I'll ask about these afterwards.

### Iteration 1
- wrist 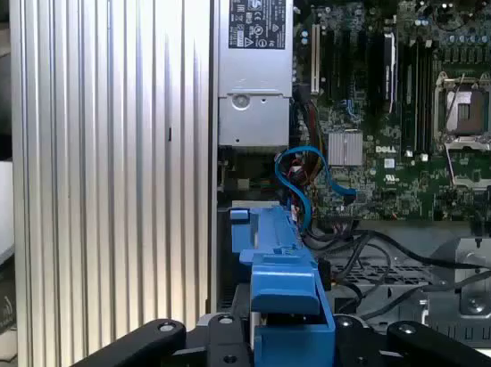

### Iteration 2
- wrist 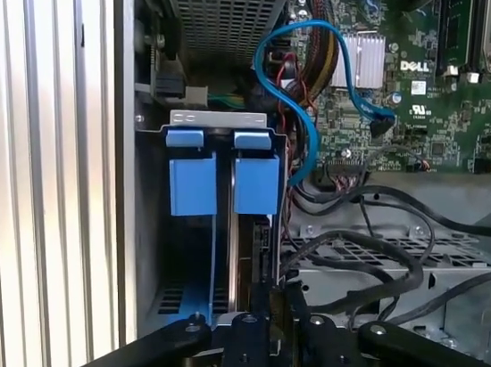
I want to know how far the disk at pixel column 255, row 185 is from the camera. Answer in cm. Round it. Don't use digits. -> Seventeen centimetres.
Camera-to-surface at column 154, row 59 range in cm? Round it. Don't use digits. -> Seventeen centimetres.
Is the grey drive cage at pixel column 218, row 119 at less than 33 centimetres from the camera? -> Yes.
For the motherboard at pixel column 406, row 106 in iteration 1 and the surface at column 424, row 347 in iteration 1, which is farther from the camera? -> The motherboard at pixel column 406, row 106 in iteration 1.
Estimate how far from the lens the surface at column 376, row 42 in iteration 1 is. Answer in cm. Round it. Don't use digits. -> Forty-three centimetres.
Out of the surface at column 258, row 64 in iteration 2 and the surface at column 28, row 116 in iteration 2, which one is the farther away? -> The surface at column 28, row 116 in iteration 2.
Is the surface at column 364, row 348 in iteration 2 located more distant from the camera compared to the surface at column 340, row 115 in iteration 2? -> No.
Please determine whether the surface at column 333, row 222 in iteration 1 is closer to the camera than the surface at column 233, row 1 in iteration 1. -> No.
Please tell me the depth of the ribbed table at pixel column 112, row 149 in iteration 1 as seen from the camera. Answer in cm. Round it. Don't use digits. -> Forty-eight centimetres.
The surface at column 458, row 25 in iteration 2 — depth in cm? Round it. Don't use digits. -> Twenty-nine centimetres.
